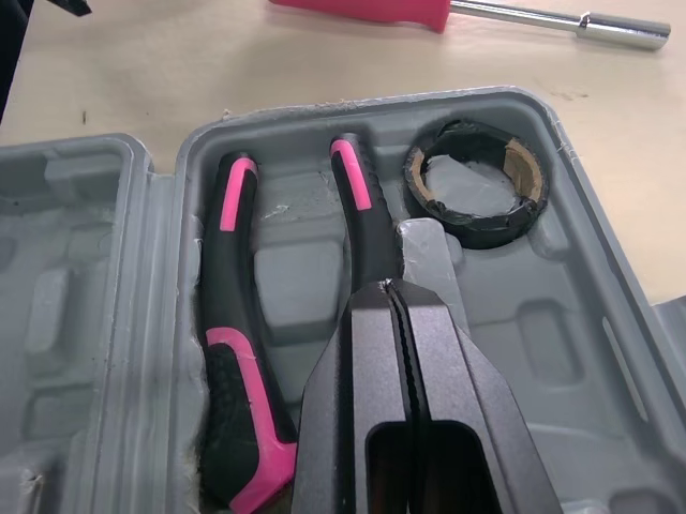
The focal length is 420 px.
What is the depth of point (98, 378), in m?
0.101
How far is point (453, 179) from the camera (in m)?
0.136
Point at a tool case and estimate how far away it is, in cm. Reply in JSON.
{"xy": [103, 393], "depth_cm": 10.0}
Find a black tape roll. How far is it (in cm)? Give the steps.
Location: (470, 141)
Edge pixels: (426, 135), (530, 227)
Size in pixels = √((530 - 426)² + (227 - 135)²) = 139 px
Actual size ≈ 4.3 cm
Distance from the camera = focal length × actual size / size in pixels = 420 × 4.3 / 139 = 13.0 cm
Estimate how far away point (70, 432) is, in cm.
11.1
